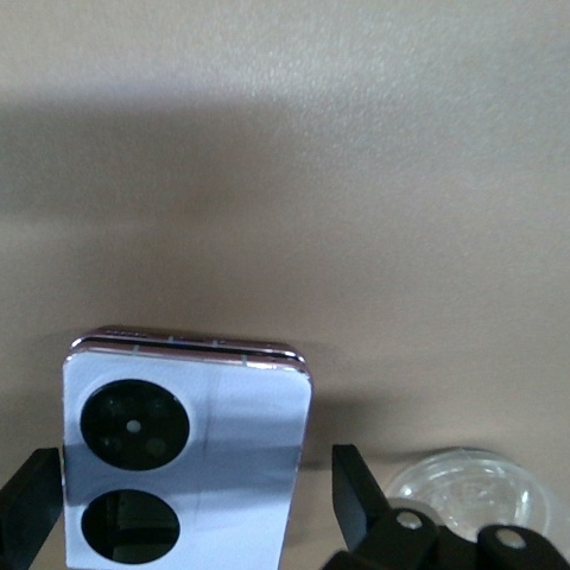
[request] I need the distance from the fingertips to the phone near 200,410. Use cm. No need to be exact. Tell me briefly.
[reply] approx 4 cm
